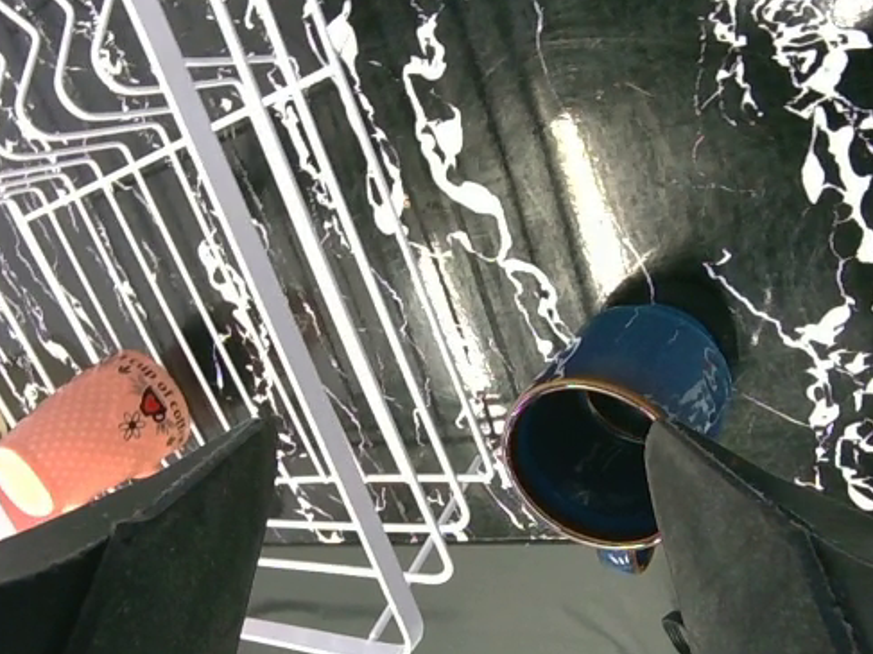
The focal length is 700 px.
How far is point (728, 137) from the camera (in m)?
0.237
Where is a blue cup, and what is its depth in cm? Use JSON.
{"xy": [642, 366], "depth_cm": 21.9}
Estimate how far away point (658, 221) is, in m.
0.261
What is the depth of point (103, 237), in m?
0.434
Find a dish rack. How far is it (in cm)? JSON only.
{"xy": [121, 160], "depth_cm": 39.4}
